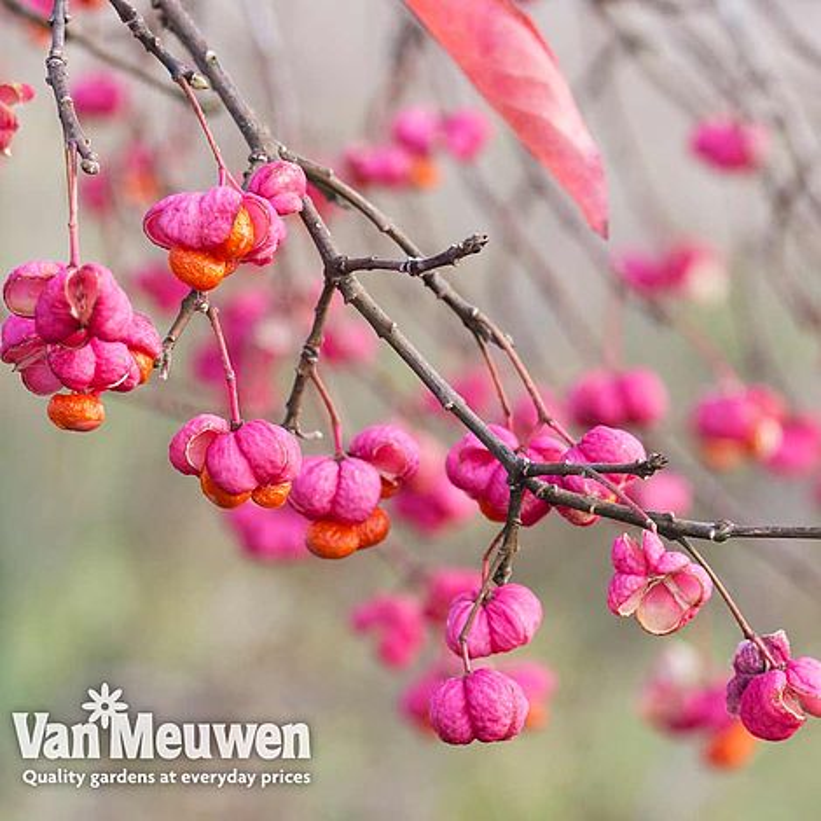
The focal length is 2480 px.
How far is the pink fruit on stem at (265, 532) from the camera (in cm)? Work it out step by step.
Edge pixels: (226, 524), (307, 524)
Physical size ≈ 2.0 cm
Size in the image = 307 - 226 = 81 px
Distance = focal length × physical size / size in the image = 2480 × 2.0 / 81 = 61.2 cm
